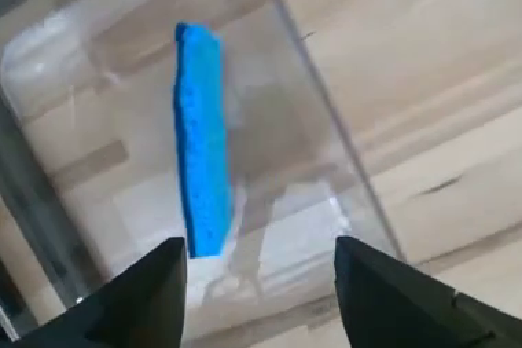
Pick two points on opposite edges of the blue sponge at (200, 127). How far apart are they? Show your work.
Physical size ≈ 9.9 cm
Endpoints: (194, 25), (209, 255)
Size in the image = √((209 - 194)² + (255 - 25)²) = 230 px
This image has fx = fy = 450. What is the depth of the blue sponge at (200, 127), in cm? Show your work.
Distance = focal length × physical size / size in the image = 450 × 9.9 / 230 = 19.4 cm
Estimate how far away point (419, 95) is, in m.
0.24
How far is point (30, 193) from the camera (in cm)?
25.7
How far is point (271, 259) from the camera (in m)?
0.27
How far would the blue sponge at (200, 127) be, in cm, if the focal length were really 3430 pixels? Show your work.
Distance = focal length × physical size / size in the image = 3430 × 9.9 / 230 = 147.6 cm
